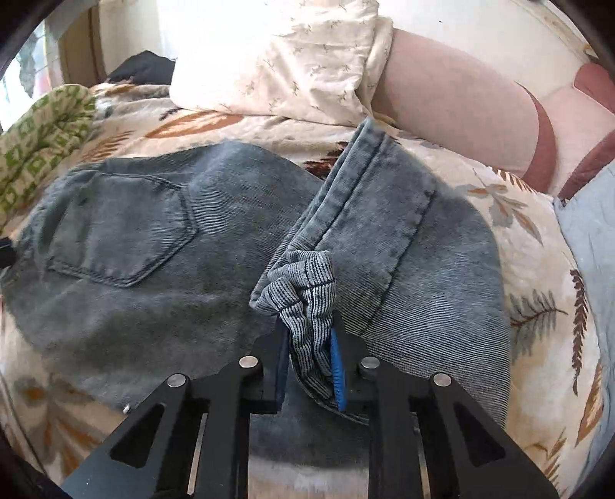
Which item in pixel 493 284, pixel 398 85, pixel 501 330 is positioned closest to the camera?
pixel 501 330

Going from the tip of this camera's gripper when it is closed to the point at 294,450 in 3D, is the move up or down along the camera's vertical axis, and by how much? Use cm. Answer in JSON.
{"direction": "down", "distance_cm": 5.3}

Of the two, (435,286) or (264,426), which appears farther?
(435,286)

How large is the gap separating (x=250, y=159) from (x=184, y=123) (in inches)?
9.55

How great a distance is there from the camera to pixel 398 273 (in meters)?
0.138

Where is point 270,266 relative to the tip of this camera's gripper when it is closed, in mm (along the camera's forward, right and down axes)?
(9, -22, -30)

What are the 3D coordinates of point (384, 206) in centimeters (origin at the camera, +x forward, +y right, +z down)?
(14.6, 5.2, -3.2)

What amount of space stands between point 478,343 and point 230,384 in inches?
5.01

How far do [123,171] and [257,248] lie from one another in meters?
0.162

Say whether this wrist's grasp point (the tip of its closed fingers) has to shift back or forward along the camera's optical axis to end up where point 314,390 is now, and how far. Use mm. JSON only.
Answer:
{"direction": "back", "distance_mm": 31}

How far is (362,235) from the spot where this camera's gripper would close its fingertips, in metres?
0.060

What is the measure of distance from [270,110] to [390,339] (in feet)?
1.102

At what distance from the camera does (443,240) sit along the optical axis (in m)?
0.148

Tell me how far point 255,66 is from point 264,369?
0.369 meters

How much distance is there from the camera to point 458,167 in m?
0.281

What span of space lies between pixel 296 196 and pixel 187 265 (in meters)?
0.092

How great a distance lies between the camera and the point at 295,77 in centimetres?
25.9

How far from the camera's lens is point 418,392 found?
0.198 ft

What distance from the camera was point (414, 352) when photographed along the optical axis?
4.33 inches

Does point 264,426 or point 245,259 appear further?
point 245,259

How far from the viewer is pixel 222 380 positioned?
65mm

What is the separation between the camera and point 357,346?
0.087 m

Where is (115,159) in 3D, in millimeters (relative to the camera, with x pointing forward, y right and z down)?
(169, -196, -99)

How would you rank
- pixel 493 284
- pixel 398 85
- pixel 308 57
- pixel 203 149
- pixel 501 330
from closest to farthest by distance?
pixel 501 330 < pixel 493 284 < pixel 203 149 < pixel 308 57 < pixel 398 85

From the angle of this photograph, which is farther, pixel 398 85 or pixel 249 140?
pixel 398 85

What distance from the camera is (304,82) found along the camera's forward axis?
25.7cm

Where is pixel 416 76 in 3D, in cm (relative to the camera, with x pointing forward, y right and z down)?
(27.7, 18.5, -30.1)
